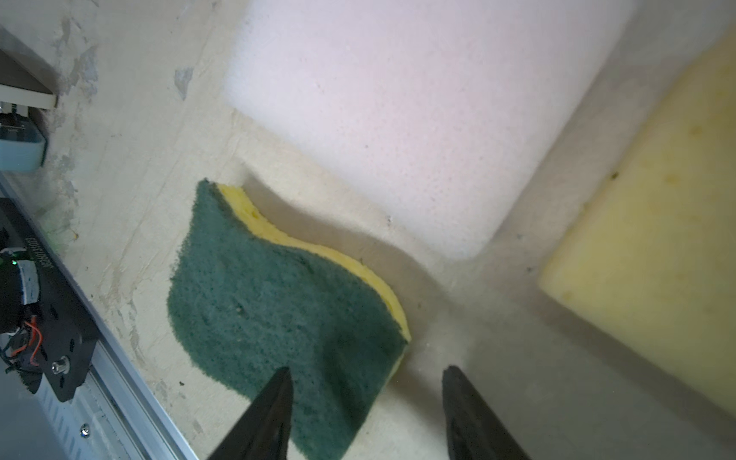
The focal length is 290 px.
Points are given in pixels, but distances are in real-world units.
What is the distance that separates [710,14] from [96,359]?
369 mm

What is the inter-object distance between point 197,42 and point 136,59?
60 millimetres

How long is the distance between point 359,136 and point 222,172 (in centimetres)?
9.8

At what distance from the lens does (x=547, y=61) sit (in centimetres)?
7.2

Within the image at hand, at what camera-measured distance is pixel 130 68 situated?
187 mm

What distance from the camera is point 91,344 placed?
0.22 meters

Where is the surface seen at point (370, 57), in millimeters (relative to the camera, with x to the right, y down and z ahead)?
(1, -51, 90)

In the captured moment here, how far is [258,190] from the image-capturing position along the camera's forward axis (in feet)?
0.48

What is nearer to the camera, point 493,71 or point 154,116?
point 493,71

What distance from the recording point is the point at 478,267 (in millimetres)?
103

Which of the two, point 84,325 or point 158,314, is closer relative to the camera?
point 158,314

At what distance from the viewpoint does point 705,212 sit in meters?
0.07

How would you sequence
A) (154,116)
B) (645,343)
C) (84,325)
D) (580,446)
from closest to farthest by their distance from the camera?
(645,343) < (580,446) < (154,116) < (84,325)

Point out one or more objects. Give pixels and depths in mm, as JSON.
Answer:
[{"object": "beige table", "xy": [540, 347], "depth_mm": 96}]

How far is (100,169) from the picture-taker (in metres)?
0.21

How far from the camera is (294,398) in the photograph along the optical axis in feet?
0.38

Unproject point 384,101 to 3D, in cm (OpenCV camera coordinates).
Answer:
(0.5, -3.7, 8.9)

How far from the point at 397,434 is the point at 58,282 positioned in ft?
0.97
